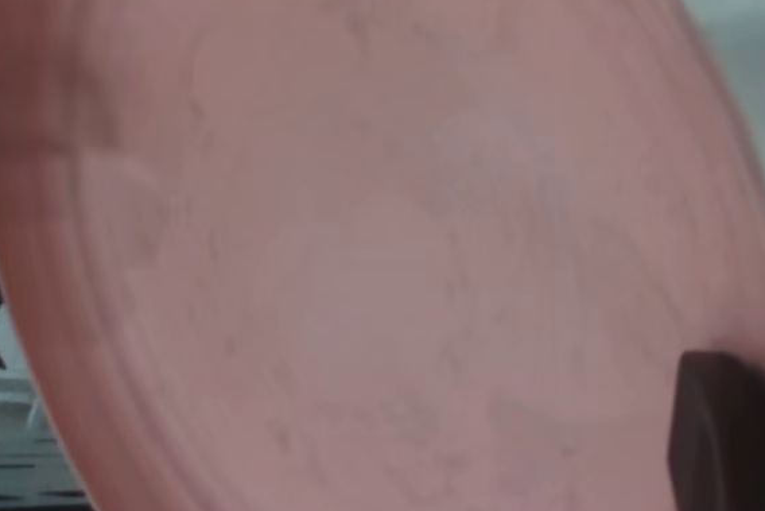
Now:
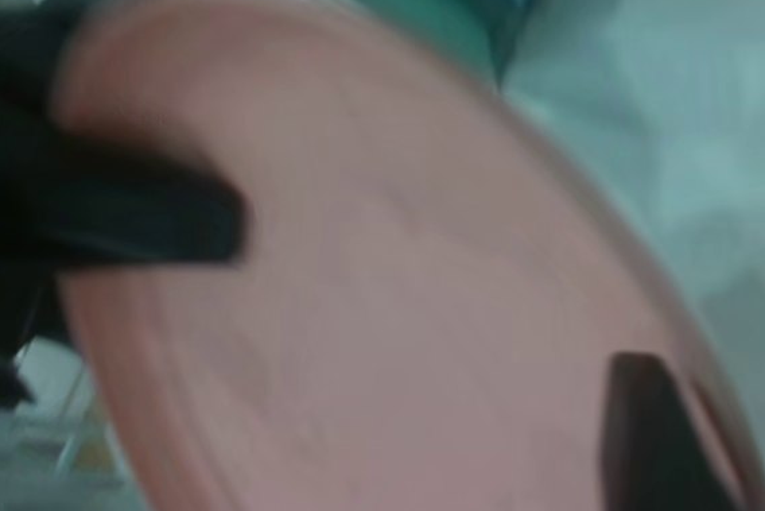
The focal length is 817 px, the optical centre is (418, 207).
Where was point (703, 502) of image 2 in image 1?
on the gripper
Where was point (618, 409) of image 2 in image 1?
on the gripper
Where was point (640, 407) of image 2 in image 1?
on the gripper
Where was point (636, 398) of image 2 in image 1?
on the gripper
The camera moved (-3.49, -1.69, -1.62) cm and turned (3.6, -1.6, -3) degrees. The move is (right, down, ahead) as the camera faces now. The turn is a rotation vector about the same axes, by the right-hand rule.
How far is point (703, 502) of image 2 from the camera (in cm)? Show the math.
Same point in image 1: it moves with the camera, so can't triangulate
Depth by eye: about 8.6 cm
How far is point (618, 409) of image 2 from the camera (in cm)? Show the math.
Same point in image 1: it moves with the camera, so can't triangulate
Depth by eye: about 11.0 cm
